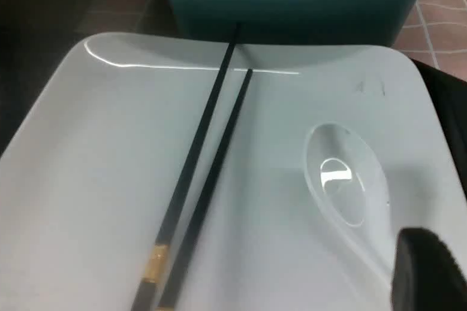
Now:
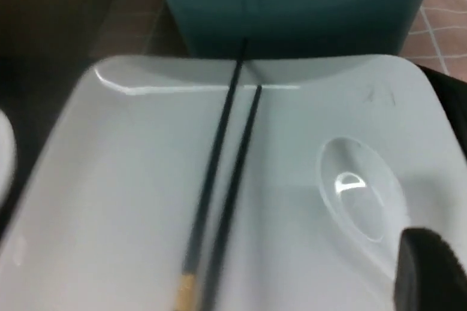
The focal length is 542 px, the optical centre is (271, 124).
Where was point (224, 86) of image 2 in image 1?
[215, 67]
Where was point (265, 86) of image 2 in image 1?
[256, 70]
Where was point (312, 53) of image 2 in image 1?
[304, 40]
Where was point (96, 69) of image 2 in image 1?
[85, 44]
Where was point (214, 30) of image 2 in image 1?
[207, 11]
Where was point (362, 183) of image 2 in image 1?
[347, 170]
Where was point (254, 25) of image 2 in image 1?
[247, 8]
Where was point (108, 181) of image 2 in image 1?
[91, 155]
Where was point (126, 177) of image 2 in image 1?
[109, 152]
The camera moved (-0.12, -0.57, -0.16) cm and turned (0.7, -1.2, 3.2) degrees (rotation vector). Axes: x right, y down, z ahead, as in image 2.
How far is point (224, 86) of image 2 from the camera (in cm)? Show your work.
In image 1: (215, 67)
Lens distortion: small
With the camera's turn undone = (215, 67) rotated by (-0.7, 1.2, -3.2) degrees = (224, 77)
Parallax in y = 77 - 86 = -9 px, too small to triangulate
Depth ≈ 36.8 cm
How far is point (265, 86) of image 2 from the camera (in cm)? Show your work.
In image 1: (256, 70)
Lens distortion: small
With the camera's turn undone = (256, 70) rotated by (-0.7, 1.2, -3.2) degrees = (265, 77)
Parallax in y = 77 - 86 = -9 px, too small to triangulate
Depth ≈ 36.6 cm
